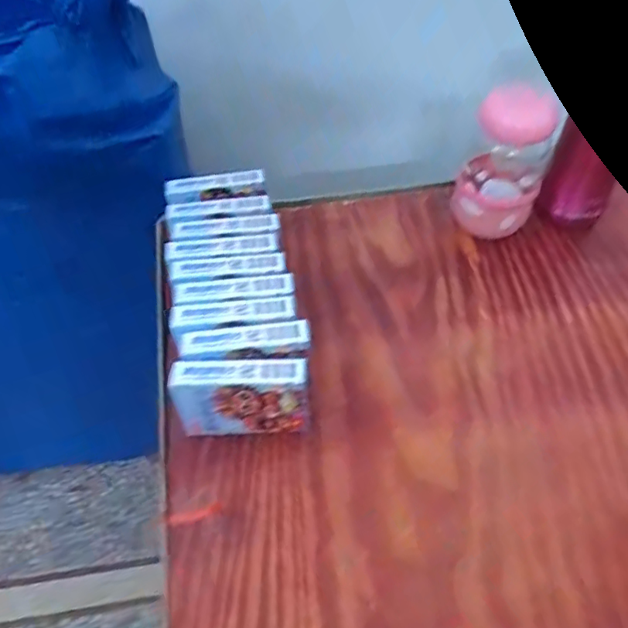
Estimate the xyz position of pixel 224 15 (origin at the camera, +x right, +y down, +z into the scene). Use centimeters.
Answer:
(-11.1, -37.0, 68.6)

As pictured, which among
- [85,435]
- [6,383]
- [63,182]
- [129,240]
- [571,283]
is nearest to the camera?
[571,283]

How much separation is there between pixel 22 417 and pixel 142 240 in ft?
1.71

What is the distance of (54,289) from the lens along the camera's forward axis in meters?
0.82

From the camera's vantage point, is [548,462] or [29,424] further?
[29,424]

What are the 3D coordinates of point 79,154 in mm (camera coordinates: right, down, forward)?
(-230, -156, 541)

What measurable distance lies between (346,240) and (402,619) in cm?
33.7

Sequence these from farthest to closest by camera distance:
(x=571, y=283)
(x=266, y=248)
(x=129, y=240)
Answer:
(x=129, y=240) > (x=571, y=283) > (x=266, y=248)

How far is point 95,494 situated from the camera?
1061 mm

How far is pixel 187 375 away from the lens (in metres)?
0.38

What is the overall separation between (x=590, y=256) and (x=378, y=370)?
261 mm

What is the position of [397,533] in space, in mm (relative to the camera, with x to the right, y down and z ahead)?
(56, 147, 372)

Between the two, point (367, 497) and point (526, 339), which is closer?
point (367, 497)

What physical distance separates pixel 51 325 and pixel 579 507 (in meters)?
0.80

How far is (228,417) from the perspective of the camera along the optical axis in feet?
1.31

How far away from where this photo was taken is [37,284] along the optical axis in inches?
31.16

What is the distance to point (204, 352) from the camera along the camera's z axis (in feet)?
1.29

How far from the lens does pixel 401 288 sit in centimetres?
51.5

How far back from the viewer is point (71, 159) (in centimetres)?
54.9

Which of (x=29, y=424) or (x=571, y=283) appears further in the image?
(x=29, y=424)

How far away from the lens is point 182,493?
39.4 cm

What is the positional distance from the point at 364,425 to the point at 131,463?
0.81 meters

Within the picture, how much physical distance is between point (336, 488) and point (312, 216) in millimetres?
290
